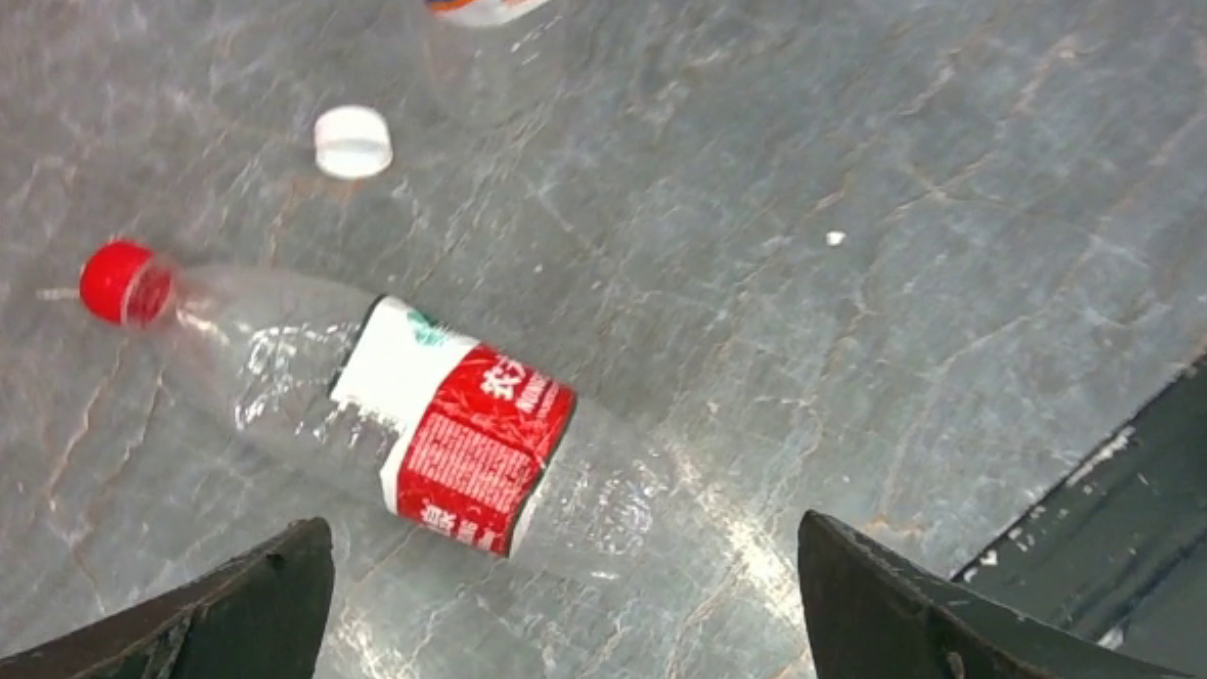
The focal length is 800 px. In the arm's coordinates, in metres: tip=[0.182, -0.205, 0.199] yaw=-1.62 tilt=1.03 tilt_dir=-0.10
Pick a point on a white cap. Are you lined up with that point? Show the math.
White cap: at (350, 138)
Where the gripper would land if lowered straight down: (534, 555)
Offset right in the picture ≈ -0.074 m
Offset up in the picture ≈ 0.166 m
Picture right, in the arm's axes = (cos(yaw), sin(yaw)) = (cos(-1.62), sin(-1.62)) = (-0.049, -0.999)
Picture up, in the arm's axes = (-sin(yaw), cos(yaw)) = (0.999, -0.049)
Move = offset right · picture right + offset up · picture up = -0.074 · (-0.049, -0.999) + 0.166 · (0.999, -0.049) = (0.169, 0.066) m
Goal = tip + move = (0.182, -0.205) + (0.169, 0.066) = (0.351, -0.139) m
Distance to move = √(0.169² + 0.066²) = 0.181 m
Lined up (within 0.02 m)? 0.181 ≥ 0.02, so no
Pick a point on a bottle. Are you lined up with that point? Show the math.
Bottle: at (332, 375)
Where the gripper would land if lowered straight down: (534, 555)
Offset right in the picture ≈ -0.073 m
Offset up in the picture ≈ 0.063 m
Picture right, in the arm's axes = (cos(yaw), sin(yaw)) = (cos(-1.62), sin(-1.62)) = (-0.049, -0.999)
Picture up, in the arm's axes = (-sin(yaw), cos(yaw)) = (0.999, -0.049)
Move = offset right · picture right + offset up · picture up = -0.073 · (-0.049, -0.999) + 0.063 · (0.999, -0.049) = (0.067, 0.070) m
Goal = tip + move = (0.182, -0.205) + (0.067, 0.070) = (0.249, -0.135) m
Distance to move = √(0.067² + 0.070²) = 0.097 m
Lined up (within 0.02 m)? 0.097 ≥ 0.02, so no
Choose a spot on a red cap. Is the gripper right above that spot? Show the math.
Red cap: at (123, 281)
Where the gripper would land if lowered straight down: (534, 555)
Offset right in the picture ≈ -0.150 m
Offset up in the picture ≈ 0.098 m
Picture right, in the arm's axes = (cos(yaw), sin(yaw)) = (cos(-1.62), sin(-1.62)) = (-0.049, -0.999)
Picture up, in the arm's axes = (-sin(yaw), cos(yaw)) = (0.999, -0.049)
Move = offset right · picture right + offset up · picture up = -0.150 · (-0.049, -0.999) + 0.098 · (0.999, -0.049) = (0.105, 0.145) m
Goal = tip + move = (0.182, -0.205) + (0.105, 0.145) = (0.287, -0.060) m
Distance to move = √(0.105² + 0.145²) = 0.179 m
Lined up (within 0.02 m)? 0.179 ≥ 0.02, so no
